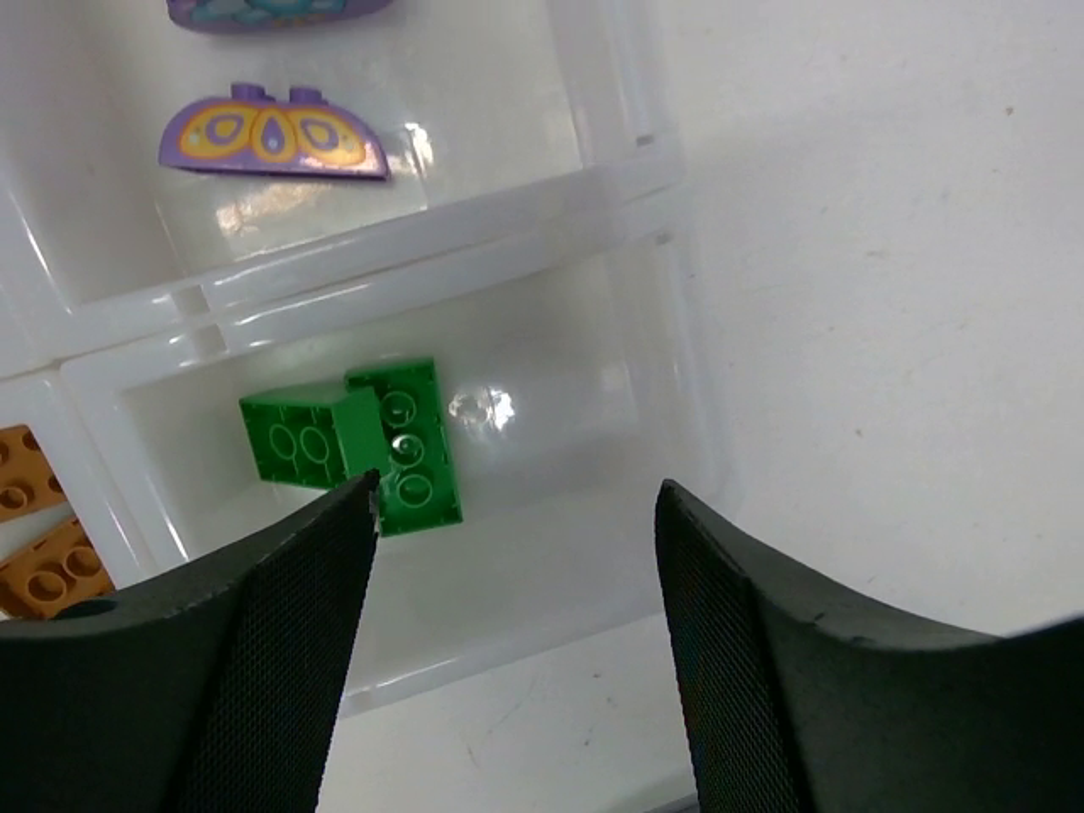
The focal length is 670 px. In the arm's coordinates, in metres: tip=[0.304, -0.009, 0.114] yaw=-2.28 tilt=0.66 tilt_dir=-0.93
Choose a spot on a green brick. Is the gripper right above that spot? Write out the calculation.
Green brick: at (314, 432)
Where the gripper would land: (478, 389)
Error right in the picture ≈ -0.057 m
Error up in the picture ≈ -0.008 m
Picture right, in the arm's axes = (cos(yaw), sin(yaw)) = (cos(-2.28), sin(-2.28)) = (-0.651, -0.759)
Picture up, in the arm's axes = (-sin(yaw), cos(yaw)) = (0.759, -0.651)
Move = error right * picture right + error up * picture up = -0.057 * (-0.651, -0.759) + (-0.008) * (0.759, -0.651) = (0.031, 0.048) m
Target = tip + move = (0.304, -0.009) + (0.031, 0.048) = (0.335, 0.039) m
Length of the move = sqrt(0.031^2 + 0.048^2) = 0.057 m
Lined up (within 0.02 m)? 0.057 >= 0.02, so no
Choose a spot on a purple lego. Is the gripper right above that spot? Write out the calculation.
Purple lego: at (254, 134)
Where the gripper would land: (478, 389)
Error right in the picture ≈ -0.065 m
Error up in the picture ≈ 0.083 m
Picture right, in the arm's axes = (cos(yaw), sin(yaw)) = (cos(-2.28), sin(-2.28)) = (-0.651, -0.759)
Picture up, in the arm's axes = (-sin(yaw), cos(yaw)) = (0.759, -0.651)
Move = error right * picture right + error up * picture up = -0.065 * (-0.651, -0.759) + 0.083 * (0.759, -0.651) = (0.105, -0.005) m
Target = tip + move = (0.304, -0.009) + (0.105, -0.005) = (0.409, -0.014) m
Length of the move = sqrt(0.105^2 + (-0.005)^2) = 0.105 m
Lined up (within 0.02 m)? 0.105 >= 0.02, so no
